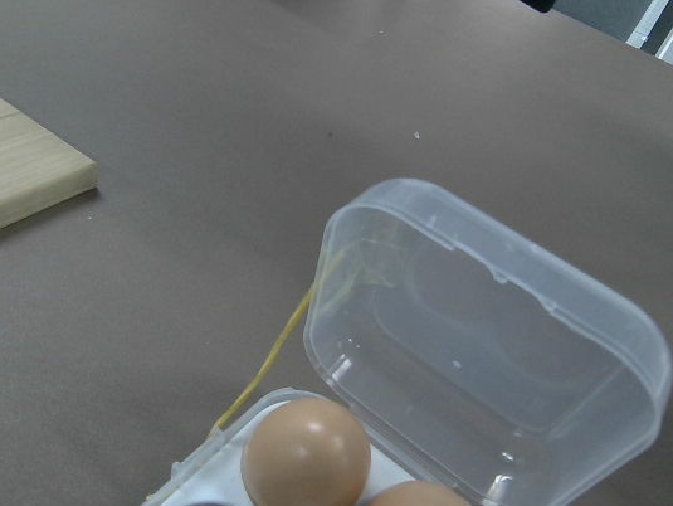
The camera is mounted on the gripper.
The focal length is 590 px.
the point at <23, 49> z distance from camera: 43.5 cm.
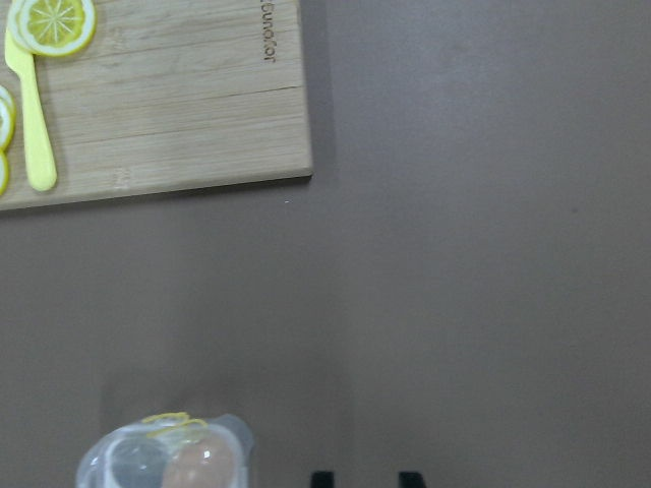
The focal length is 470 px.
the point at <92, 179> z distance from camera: 36.0 cm.
